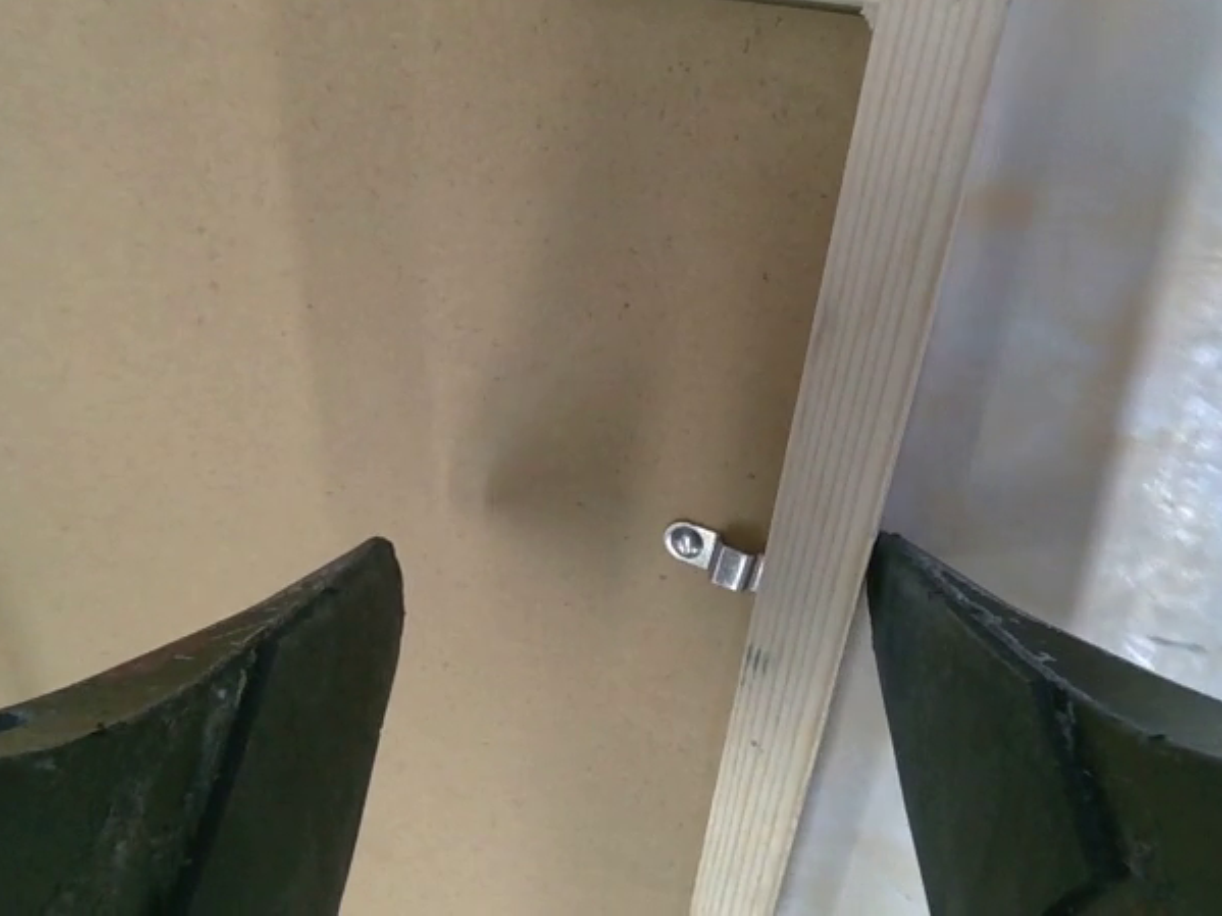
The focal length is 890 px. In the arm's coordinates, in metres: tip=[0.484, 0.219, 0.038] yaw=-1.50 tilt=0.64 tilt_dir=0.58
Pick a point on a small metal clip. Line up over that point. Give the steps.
Small metal clip: at (696, 547)
Spot straight below the gripper: (662, 521)
Error right in the picture ≈ 0.007 m
Error up in the picture ≈ -0.004 m
Picture right, in the arm's axes = (cos(yaw), sin(yaw)) = (cos(-1.50), sin(-1.50)) = (0.071, -0.997)
Picture up, in the arm's axes = (-sin(yaw), cos(yaw)) = (0.997, 0.071)
Move = error right × picture right + error up × picture up = 0.007 × (0.071, -0.997) + (-0.004) × (0.997, 0.071) = (-0.003, -0.007) m
Goal = tip + move = (0.484, 0.219) + (-0.003, -0.007) = (0.481, 0.212) m
Distance to move = √((-0.003)² + (-0.007)²) = 0.008 m
Lined up to begin with (within 0.02 m)? 0.008 < 0.02, so yes
